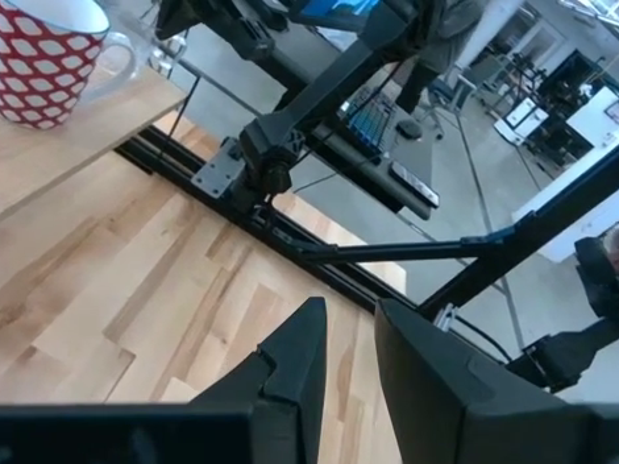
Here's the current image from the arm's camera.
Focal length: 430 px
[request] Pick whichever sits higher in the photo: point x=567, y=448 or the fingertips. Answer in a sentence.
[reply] The fingertips are higher in the photo.
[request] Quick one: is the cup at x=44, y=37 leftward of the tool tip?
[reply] yes
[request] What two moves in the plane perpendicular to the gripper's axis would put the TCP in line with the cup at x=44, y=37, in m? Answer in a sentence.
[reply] The sideways and vertical offset from the gripper's axis to the cup at x=44, y=37 is 0.211 m left and 0.091 m up.
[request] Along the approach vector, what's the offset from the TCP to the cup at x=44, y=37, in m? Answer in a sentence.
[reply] In the gripper's forward direction, the gap from the tips to the cup at x=44, y=37 measures 0.249 m.
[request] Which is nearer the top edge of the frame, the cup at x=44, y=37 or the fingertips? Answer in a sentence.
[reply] The cup at x=44, y=37 is closer to the top edge than the fingertips.
